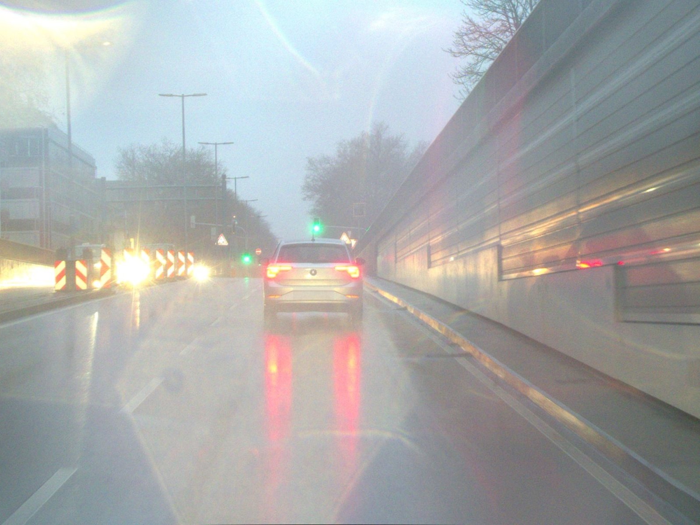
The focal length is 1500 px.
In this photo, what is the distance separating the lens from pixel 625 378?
13.3 meters

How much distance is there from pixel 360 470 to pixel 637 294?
12120 millimetres

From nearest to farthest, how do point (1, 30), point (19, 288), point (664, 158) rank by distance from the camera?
point (664, 158) → point (19, 288) → point (1, 30)

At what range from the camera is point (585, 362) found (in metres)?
15.6

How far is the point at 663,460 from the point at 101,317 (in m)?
35.5

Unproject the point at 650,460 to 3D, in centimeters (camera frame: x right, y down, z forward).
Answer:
(186, 122, 931)

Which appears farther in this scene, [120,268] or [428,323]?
[120,268]

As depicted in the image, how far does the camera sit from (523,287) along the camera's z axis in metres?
19.7

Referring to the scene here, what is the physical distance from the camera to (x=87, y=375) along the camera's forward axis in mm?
36541

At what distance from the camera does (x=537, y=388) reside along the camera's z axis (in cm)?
1394

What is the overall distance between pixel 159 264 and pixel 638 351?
36811 mm

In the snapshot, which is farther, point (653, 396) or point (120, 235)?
point (120, 235)

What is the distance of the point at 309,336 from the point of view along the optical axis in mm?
24453

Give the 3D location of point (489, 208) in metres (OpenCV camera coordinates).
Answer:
(2.21, -0.85, 23.87)

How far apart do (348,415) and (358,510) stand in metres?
16.0

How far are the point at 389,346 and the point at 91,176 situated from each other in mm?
16292

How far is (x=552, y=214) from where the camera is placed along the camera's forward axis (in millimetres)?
17322

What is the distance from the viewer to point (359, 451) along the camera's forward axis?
24312 millimetres

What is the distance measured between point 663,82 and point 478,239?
45.1 feet

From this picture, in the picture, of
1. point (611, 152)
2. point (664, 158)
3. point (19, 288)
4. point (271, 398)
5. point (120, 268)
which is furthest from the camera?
point (120, 268)

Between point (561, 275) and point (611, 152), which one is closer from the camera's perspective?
point (611, 152)

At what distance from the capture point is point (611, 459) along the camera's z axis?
999 cm

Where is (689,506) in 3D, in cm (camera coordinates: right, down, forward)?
(184, 131, 817)
